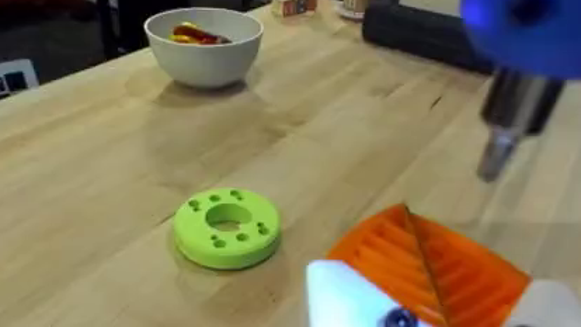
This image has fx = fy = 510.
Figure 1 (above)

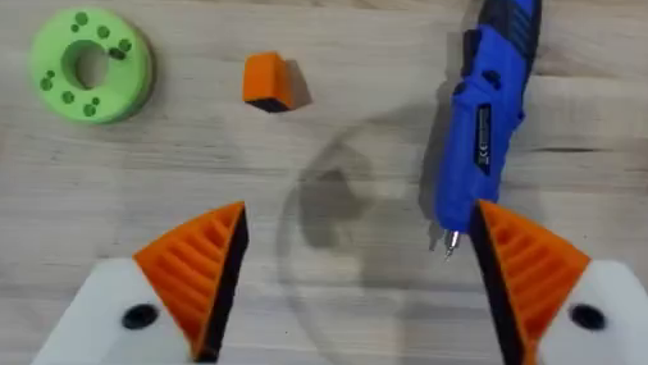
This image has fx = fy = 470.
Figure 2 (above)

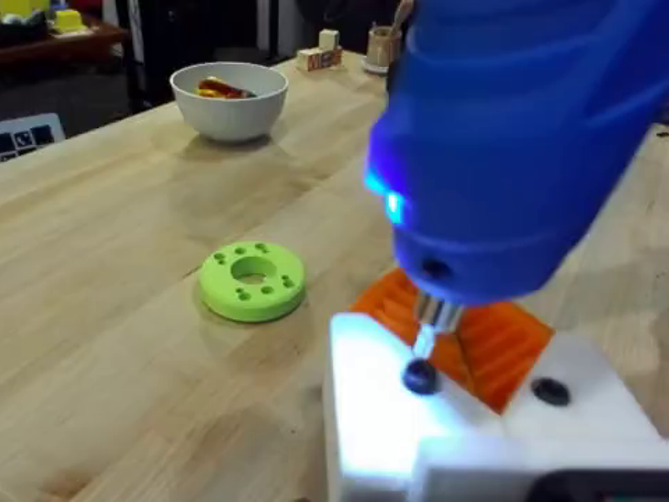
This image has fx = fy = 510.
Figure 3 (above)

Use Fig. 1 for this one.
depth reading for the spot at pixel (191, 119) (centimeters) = 60.6
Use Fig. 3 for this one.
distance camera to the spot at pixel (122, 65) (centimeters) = 365.8
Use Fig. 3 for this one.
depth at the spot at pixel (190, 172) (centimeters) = 59.4
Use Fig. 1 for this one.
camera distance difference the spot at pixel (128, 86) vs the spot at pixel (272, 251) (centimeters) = 25.7
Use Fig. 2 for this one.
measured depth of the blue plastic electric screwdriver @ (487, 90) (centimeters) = 33.2
